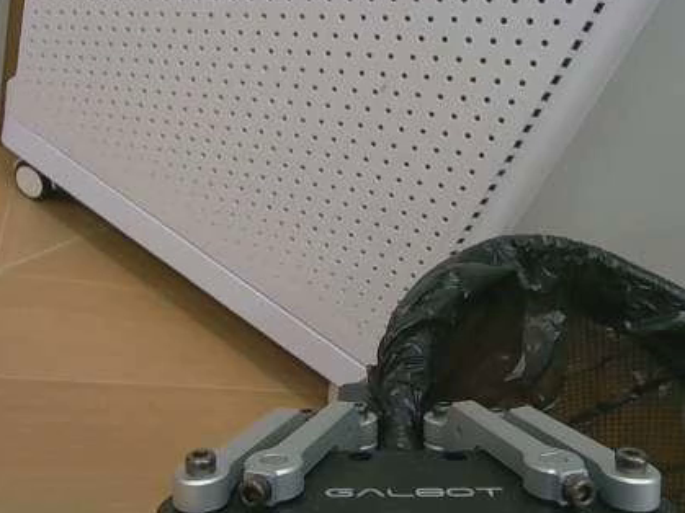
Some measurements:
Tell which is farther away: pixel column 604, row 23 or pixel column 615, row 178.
pixel column 615, row 178
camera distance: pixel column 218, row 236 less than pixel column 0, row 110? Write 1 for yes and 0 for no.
1
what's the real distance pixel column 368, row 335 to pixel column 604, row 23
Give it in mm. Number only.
335
